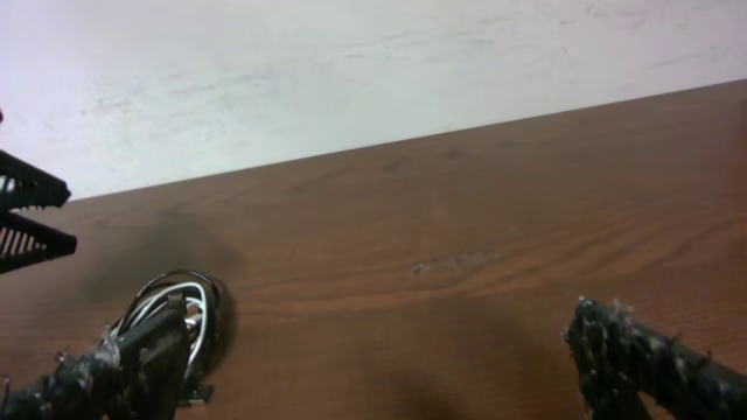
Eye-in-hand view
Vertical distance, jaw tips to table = 16 cm.
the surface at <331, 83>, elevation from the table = 11 cm.
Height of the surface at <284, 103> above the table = 9 cm.
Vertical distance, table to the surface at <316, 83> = 11 cm.
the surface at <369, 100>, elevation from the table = 7 cm.
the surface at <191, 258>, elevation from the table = 0 cm.
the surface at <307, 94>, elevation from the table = 10 cm.
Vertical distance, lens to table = 24 cm.
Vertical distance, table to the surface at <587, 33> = 11 cm.
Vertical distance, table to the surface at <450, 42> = 13 cm.
